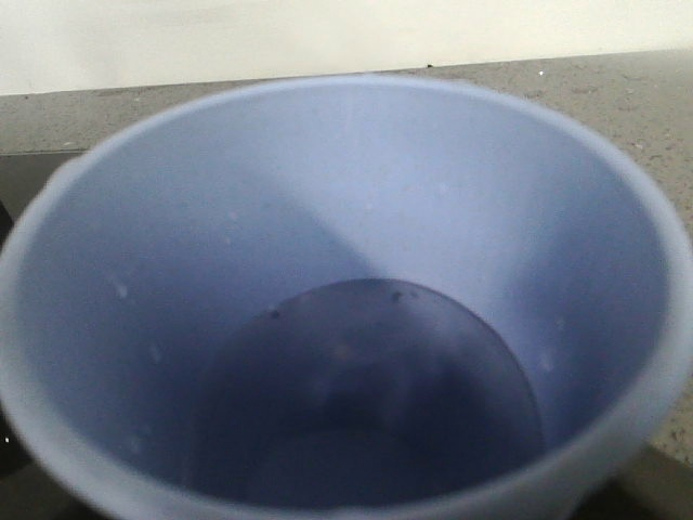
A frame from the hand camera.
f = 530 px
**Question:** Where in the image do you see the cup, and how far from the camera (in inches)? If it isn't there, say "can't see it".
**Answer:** [347, 217], 5 inches

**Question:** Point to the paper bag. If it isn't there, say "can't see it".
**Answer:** can't see it

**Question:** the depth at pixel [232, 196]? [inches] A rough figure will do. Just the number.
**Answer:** 5

